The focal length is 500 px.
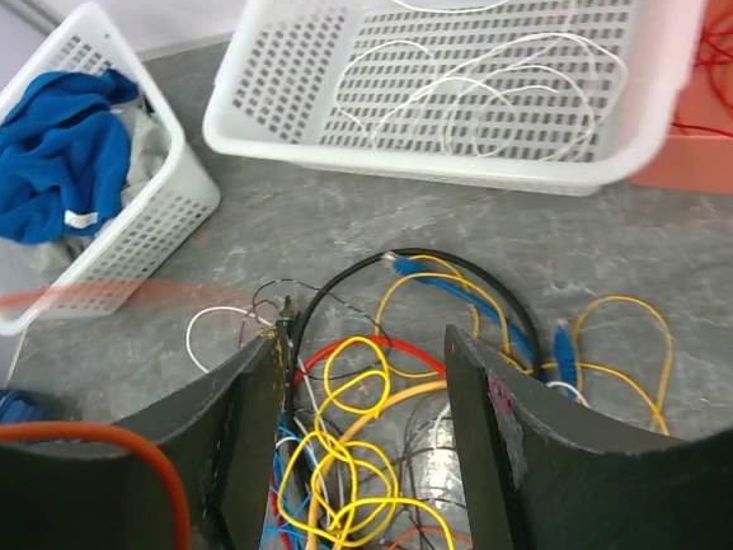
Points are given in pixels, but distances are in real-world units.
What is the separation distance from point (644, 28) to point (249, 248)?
1.256 ft

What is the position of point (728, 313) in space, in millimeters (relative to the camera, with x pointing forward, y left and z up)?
(306, -227, -24)

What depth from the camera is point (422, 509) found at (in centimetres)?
35.1

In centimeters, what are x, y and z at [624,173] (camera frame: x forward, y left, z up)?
(25.7, -13.6, 5.3)

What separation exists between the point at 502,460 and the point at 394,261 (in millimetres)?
315

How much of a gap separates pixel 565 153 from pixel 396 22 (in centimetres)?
23.3

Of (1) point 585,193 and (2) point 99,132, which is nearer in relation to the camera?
(1) point 585,193

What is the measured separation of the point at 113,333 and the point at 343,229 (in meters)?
0.297

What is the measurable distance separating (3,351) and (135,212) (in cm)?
37.5

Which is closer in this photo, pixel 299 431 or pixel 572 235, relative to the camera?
pixel 572 235

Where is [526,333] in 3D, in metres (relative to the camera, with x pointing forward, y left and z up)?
(0.346, -0.112, -0.041)

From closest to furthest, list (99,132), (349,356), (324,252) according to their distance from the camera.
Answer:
(349,356) → (324,252) → (99,132)

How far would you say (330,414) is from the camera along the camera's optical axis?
405mm

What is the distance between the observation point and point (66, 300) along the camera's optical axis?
0.474m

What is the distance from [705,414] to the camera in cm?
29.7

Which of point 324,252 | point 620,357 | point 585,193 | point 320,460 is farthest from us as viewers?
point 324,252

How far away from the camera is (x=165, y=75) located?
661 mm

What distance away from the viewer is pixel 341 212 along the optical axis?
0.462m

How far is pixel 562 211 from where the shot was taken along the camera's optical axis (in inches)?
14.59

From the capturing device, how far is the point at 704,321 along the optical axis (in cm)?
31.0

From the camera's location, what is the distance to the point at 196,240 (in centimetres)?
53.5

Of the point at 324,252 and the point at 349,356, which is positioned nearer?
the point at 349,356

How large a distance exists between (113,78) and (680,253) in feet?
1.948
